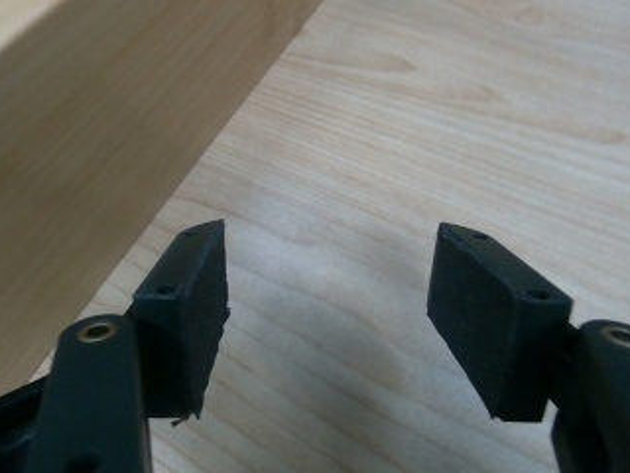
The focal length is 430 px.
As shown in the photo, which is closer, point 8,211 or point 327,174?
point 8,211

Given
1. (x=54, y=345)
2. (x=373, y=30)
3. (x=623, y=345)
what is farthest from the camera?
(x=373, y=30)

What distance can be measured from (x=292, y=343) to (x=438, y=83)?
122 mm

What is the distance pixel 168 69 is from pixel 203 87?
0.069ft

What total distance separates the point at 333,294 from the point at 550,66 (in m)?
0.14

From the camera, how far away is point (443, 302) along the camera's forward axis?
3.72 inches

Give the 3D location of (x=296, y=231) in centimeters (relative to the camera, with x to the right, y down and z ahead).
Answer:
(-0.6, -0.2, 14.1)

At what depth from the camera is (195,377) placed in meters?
0.07

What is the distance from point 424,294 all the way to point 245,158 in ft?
0.25

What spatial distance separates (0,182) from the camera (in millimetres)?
81

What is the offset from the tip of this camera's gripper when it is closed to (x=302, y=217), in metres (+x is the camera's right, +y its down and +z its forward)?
(-0.006, -0.013, 0.031)

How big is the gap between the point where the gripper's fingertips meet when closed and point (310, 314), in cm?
2.3

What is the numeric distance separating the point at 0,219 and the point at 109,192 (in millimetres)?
32

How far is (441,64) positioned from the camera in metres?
0.18

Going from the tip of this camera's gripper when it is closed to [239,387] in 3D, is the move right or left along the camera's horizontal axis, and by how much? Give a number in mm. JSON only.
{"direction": "left", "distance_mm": 22}

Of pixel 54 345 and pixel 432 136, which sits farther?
pixel 432 136

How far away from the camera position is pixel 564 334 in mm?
71

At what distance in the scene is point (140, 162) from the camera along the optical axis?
0.399 ft

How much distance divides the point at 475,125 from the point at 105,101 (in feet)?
0.43

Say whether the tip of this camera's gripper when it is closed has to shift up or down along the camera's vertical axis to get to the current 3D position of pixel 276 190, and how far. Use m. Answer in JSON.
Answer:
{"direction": "up", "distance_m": 0.022}

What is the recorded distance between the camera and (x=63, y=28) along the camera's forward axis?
0.08m

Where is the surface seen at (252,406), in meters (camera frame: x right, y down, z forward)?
(-0.017, 0.046, 0.114)

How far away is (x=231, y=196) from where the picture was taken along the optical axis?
0.479 ft

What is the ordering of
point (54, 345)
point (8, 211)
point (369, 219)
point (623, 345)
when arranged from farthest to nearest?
1. point (369, 219)
2. point (54, 345)
3. point (8, 211)
4. point (623, 345)

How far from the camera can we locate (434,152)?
160mm

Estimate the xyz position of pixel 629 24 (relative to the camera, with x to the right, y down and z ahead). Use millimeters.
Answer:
(141, -96, 202)
